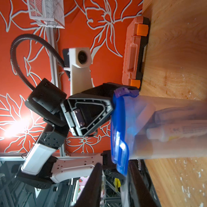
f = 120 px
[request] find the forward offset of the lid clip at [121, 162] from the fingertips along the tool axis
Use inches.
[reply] 0.9in
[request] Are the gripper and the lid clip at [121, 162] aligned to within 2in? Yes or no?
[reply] yes
